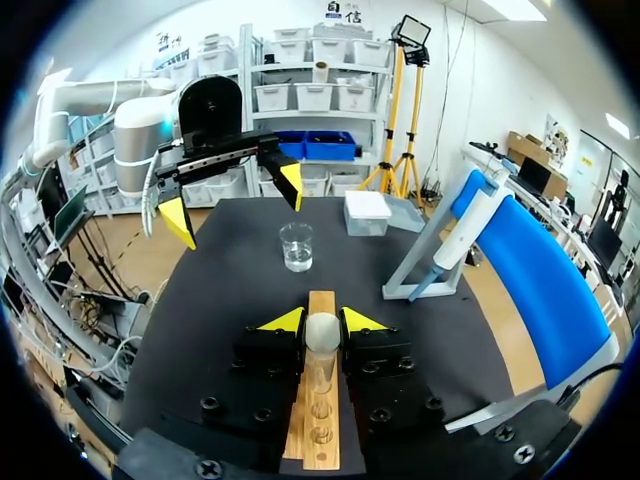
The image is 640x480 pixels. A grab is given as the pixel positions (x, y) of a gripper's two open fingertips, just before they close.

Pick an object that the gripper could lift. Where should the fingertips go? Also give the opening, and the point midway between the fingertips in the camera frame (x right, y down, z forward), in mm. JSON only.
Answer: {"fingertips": [[276, 244], [318, 241]], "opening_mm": 84, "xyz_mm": [-54, 19, 423]}

